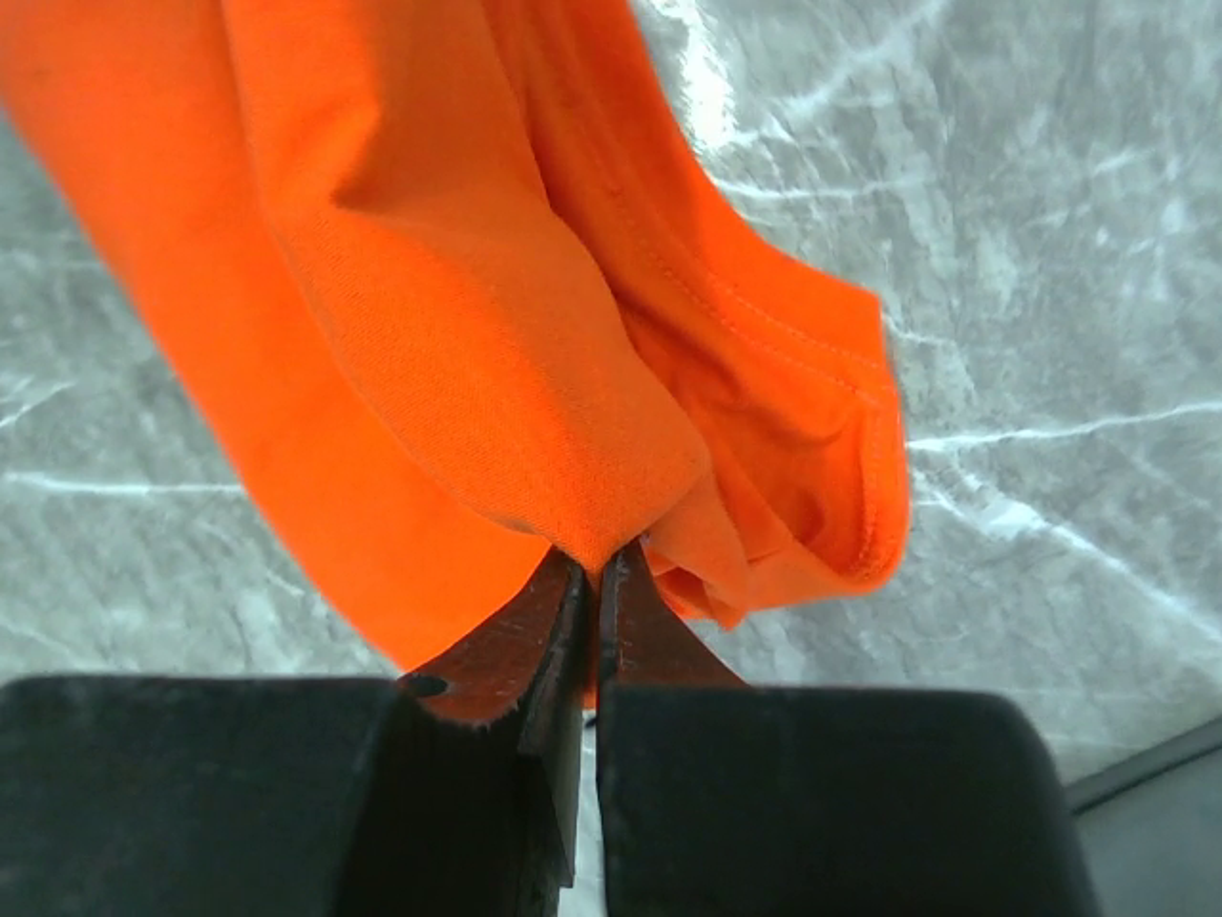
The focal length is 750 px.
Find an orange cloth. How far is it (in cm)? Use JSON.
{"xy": [422, 239], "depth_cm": 12.7}
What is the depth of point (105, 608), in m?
0.283
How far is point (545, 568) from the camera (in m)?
0.120
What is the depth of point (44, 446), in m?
0.270
